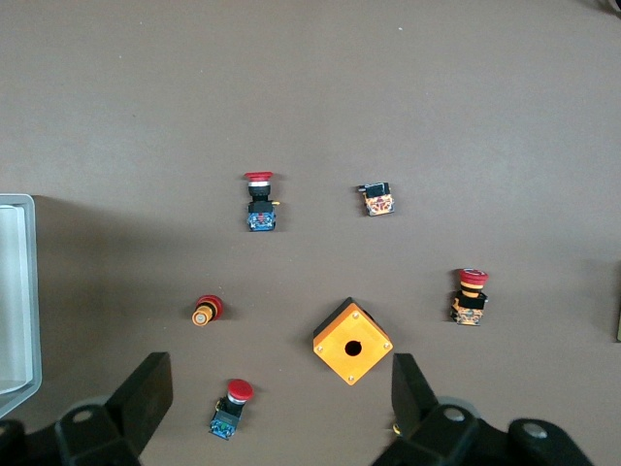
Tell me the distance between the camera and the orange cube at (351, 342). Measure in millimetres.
489 mm

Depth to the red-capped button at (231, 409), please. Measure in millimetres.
527 mm

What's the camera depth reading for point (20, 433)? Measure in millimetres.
99 mm

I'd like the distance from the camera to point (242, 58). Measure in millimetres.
489 mm

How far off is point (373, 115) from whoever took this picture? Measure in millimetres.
501 mm

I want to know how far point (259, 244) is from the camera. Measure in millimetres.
522 mm

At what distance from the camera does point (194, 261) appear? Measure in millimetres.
523 mm

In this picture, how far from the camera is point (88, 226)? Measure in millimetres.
515 mm

